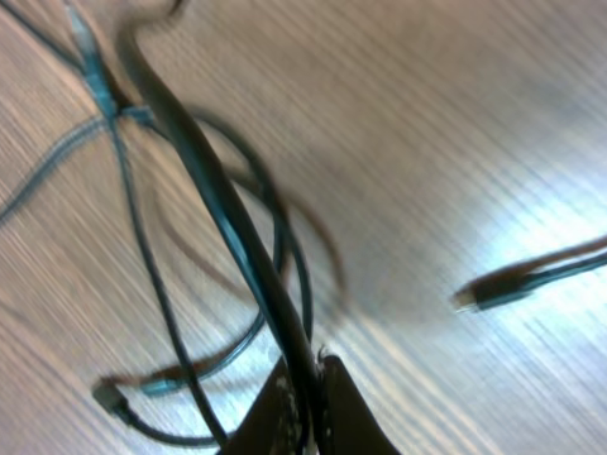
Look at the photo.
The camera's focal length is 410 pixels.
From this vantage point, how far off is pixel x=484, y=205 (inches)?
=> 6.6 in or so.
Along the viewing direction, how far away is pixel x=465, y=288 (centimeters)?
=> Pixel x=465, y=288 sits about 17.5 cm away.
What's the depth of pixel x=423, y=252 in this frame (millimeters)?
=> I'd estimate 179 mm.
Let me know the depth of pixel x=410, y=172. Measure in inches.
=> About 6.9 in.
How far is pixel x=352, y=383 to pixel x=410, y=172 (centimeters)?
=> The distance is about 11.9 cm.
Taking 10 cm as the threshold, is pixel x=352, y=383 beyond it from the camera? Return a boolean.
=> False
